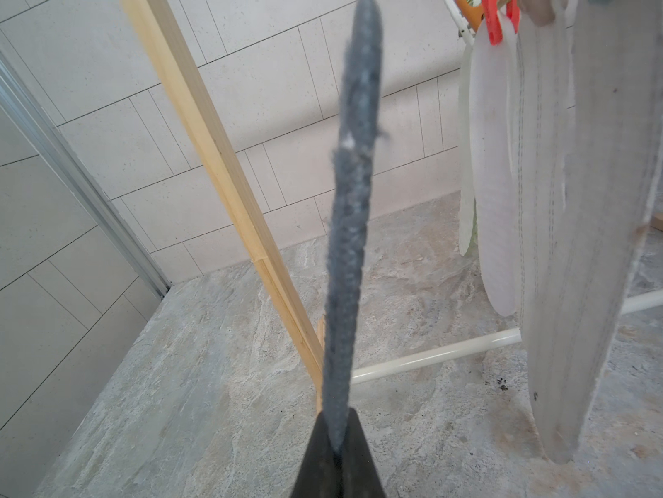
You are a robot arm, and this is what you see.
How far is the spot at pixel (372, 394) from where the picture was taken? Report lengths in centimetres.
26.8 cm

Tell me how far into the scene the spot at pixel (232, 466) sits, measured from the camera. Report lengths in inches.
10.1 in

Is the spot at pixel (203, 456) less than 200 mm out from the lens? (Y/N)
N

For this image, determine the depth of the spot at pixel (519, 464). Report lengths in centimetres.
19.0 cm

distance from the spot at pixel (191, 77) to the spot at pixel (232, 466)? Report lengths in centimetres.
29.7 cm

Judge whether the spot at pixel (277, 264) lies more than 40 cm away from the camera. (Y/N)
N

